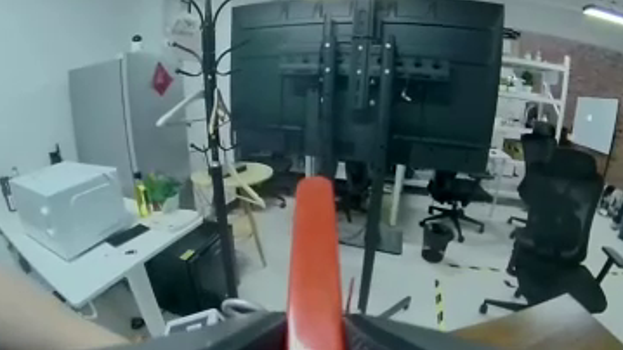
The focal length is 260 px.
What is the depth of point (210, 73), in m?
0.95
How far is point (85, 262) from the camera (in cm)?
69.3
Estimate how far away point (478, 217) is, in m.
2.63
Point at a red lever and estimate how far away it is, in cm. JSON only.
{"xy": [314, 323], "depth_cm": 10.4}
